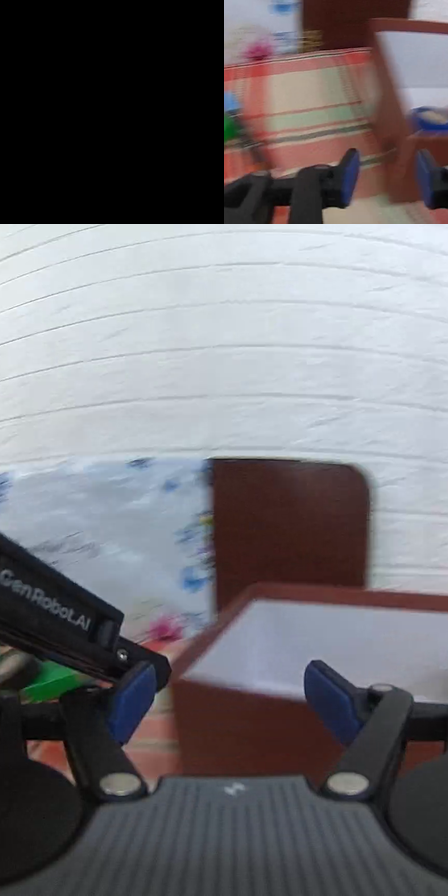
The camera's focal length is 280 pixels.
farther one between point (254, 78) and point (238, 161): point (254, 78)
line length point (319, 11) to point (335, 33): 4.8 cm
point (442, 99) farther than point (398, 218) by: 12.6 cm
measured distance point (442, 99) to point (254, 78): 26.1 cm
